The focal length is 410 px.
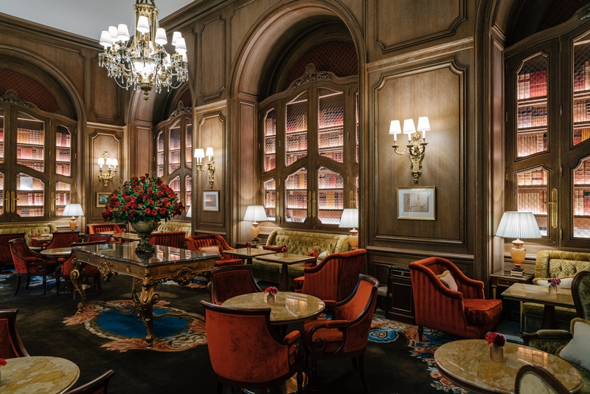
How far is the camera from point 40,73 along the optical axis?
31.3ft

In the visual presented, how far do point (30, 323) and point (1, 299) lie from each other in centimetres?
167

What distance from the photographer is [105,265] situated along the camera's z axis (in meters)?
4.70

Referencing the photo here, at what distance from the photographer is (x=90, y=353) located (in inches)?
156

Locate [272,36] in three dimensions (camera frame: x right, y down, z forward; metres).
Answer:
(-0.41, -2.90, 7.50)

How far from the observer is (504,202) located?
5.07m

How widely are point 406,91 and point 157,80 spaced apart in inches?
134

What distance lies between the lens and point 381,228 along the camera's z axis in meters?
5.55

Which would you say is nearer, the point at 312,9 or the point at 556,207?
the point at 556,207

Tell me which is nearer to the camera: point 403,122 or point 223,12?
point 403,122

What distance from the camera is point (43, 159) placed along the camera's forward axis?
964 cm

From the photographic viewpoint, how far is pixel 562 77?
4715 millimetres

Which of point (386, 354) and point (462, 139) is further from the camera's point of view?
point (462, 139)

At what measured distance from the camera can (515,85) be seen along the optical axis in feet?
16.6

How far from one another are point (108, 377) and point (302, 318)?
1.52 meters

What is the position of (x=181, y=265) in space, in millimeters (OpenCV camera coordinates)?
(-1182, 715, 4297)

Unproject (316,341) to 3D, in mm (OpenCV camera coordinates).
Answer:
(152, 1041, 2992)

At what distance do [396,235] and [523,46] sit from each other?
9.00 ft

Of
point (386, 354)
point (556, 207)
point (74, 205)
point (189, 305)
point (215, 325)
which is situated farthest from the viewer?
point (74, 205)

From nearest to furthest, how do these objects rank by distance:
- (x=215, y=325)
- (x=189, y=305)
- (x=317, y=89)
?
1. (x=215, y=325)
2. (x=189, y=305)
3. (x=317, y=89)

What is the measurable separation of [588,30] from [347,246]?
13.2 feet

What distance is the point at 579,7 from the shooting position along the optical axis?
15.6ft

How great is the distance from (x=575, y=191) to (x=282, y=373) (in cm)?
401
